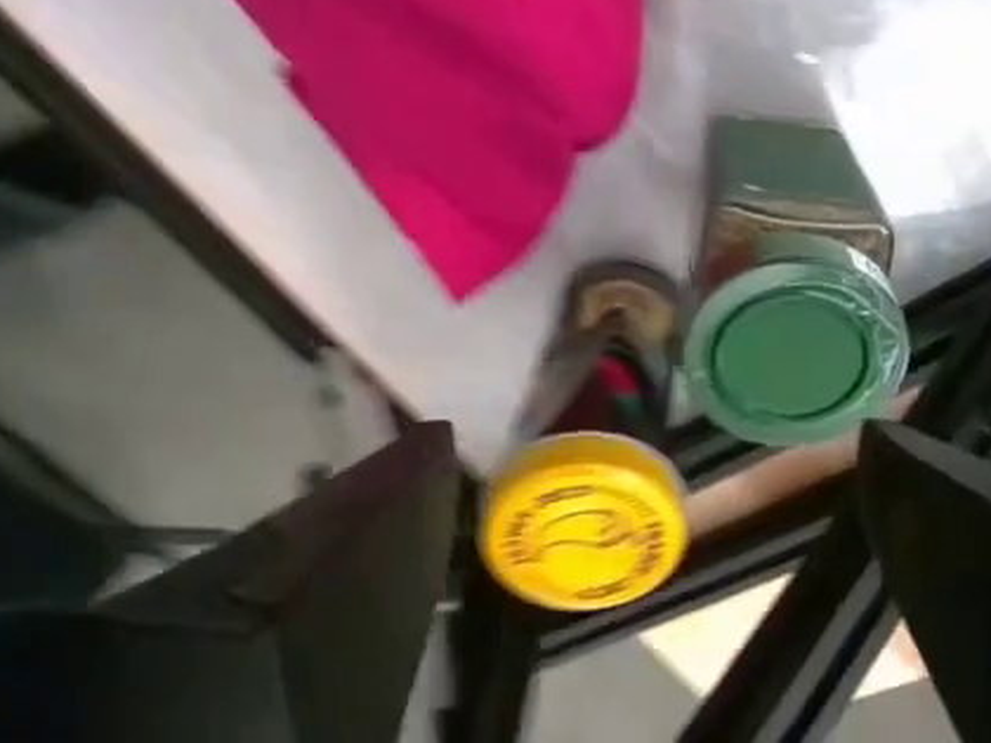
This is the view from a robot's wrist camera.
Query: To push the green-lidded jar at (793, 343) aside, should the gripper travel along the right or left part of the frame?
Result: Right
Query: Would moving the green-lidded jar at (793, 343) a bit to the right, as the camera sees it, bring it sideways closer to the yellow-lidded jar at (581, 520)?
Result: No
Query: If the items were listed from top to bottom as they appear in the image, would the yellow-lidded jar at (581, 520) come after the green-lidded jar at (793, 343)?
Result: Yes
